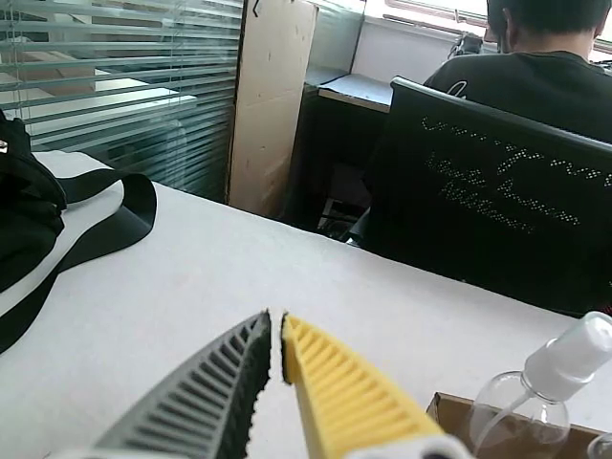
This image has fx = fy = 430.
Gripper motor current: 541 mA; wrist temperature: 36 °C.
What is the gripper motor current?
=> The gripper motor current is 541 mA.
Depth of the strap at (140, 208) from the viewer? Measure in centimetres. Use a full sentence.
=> The strap at (140, 208) appears at a camera distance of 51.9 cm.
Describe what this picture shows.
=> A gripper with a dark finger and a yellow finger is over a white table with a black strap and a clear bottle, while a person sits facing away in a black chair near some window blinds.
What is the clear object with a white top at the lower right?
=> It is a clear bottle with a white pump or spray top.
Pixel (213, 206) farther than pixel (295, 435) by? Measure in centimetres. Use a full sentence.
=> Relative to pixel (295, 435), pixel (213, 206) is further back by 28.0 cm.
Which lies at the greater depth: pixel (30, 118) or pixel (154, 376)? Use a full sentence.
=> In terms of distance to the camera, between pixel (30, 118) and pixel (154, 376) the larger belongs to pixel (30, 118).
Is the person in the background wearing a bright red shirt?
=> No, the person's shirt is dark, not bright red.
